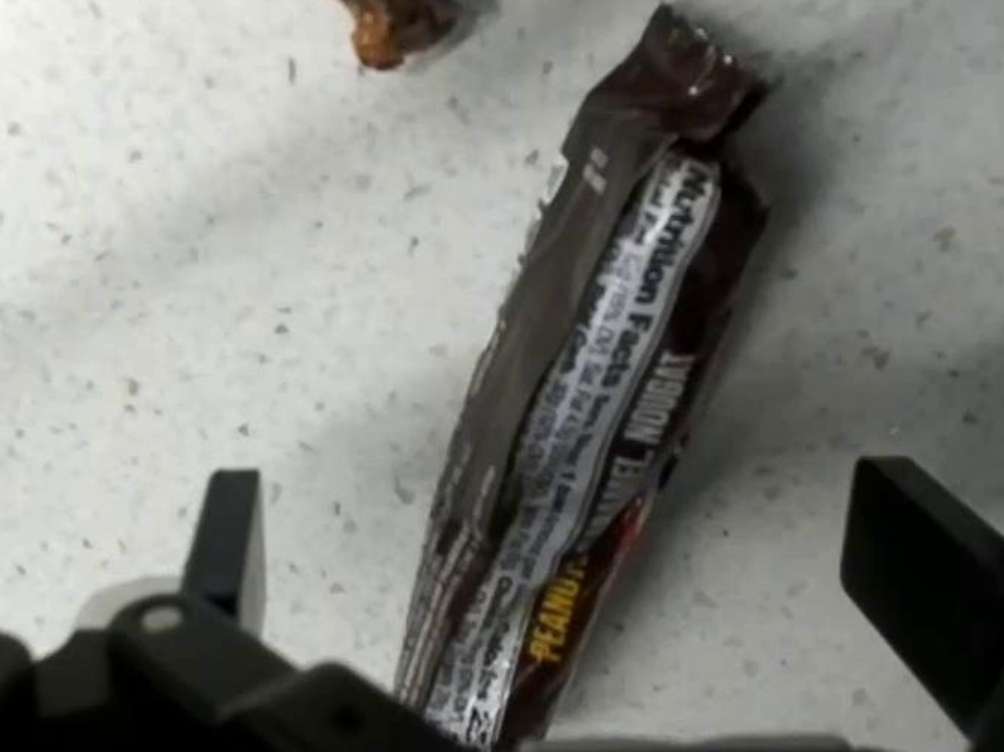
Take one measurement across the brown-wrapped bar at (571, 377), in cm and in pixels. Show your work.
Physical span ≈ 3.1 cm
Edge pixels: (489, 345), (689, 423)
Span in pixels = √((689 - 489)² + (423 - 345)²) = 215 px
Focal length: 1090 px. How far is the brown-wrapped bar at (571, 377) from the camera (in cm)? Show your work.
Depth = focal length × physical span / span in pixels = 1090 × 3.1 / 215 = 15.7 cm
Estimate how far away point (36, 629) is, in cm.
22.6
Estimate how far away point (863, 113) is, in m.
0.155
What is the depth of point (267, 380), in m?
0.192
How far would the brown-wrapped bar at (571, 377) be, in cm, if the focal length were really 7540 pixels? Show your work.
Depth = focal length × physical span / span in pixels = 7540 × 3.1 / 215 = 108.7 cm
